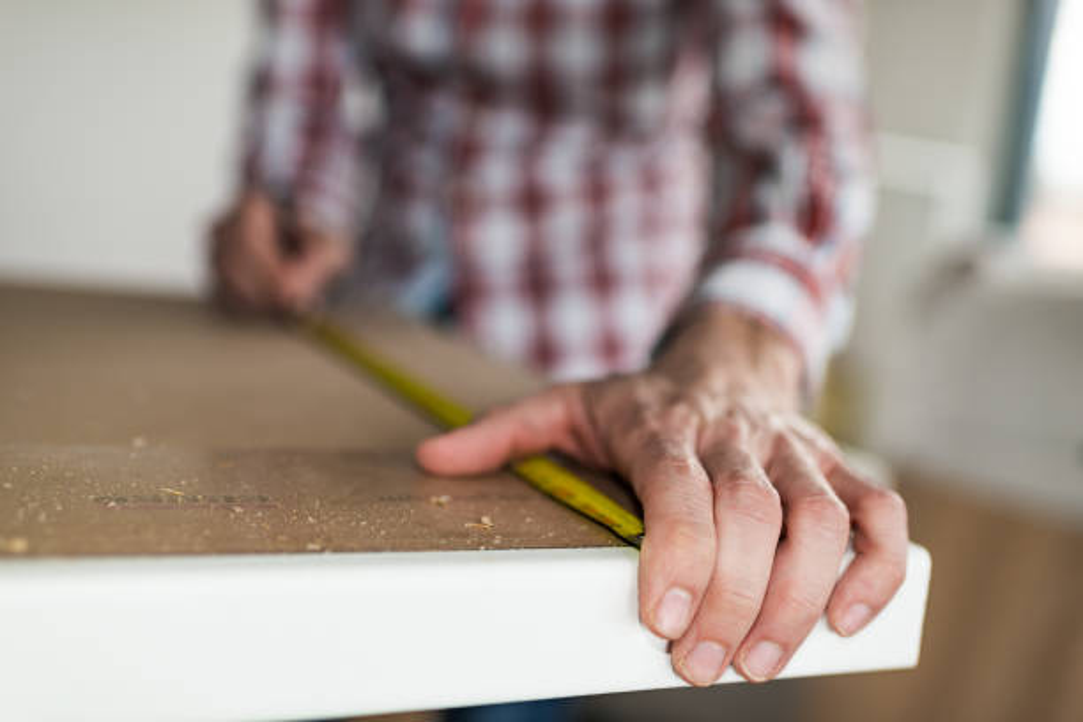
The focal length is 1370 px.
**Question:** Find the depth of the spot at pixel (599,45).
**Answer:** Close to 118.7 cm.

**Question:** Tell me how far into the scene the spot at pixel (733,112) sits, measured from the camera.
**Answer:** Approximately 96.9 cm.

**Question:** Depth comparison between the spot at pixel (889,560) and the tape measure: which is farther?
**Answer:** The tape measure is further.

